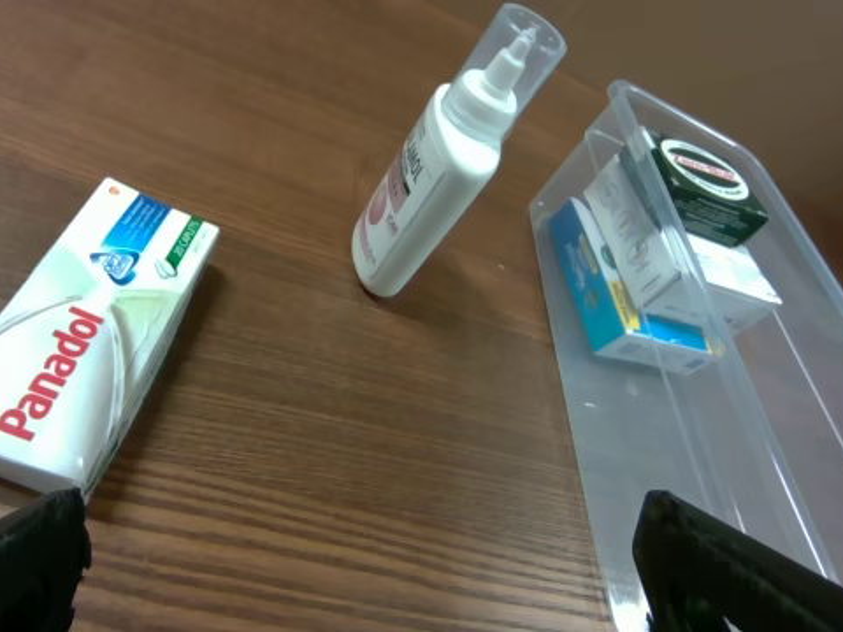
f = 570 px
Q: Left or right: which direction should I push the container near (736,432) to widen its gap from the photo's centre line?
A: right
Q: After a horizontal flip of this frame, like a selfie preview, where would the container near (736,432) appear: left or right?
A: left
